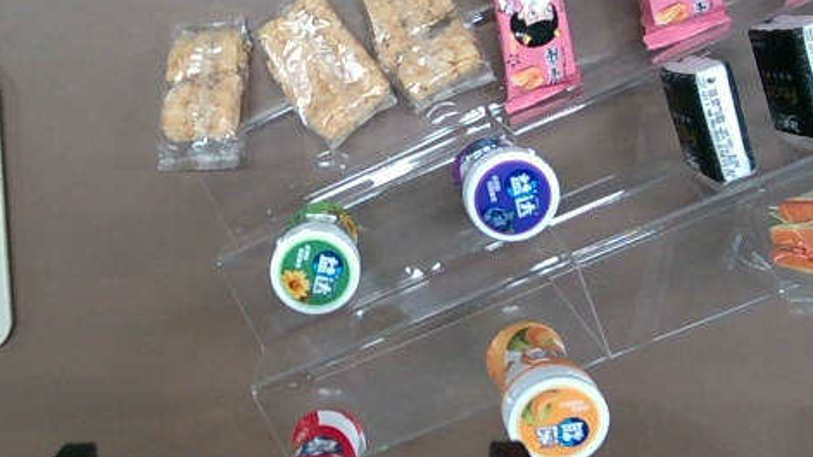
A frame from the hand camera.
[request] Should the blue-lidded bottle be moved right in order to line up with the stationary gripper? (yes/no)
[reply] No.
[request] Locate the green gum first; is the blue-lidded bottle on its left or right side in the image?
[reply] right
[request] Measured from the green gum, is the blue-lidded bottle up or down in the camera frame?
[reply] up
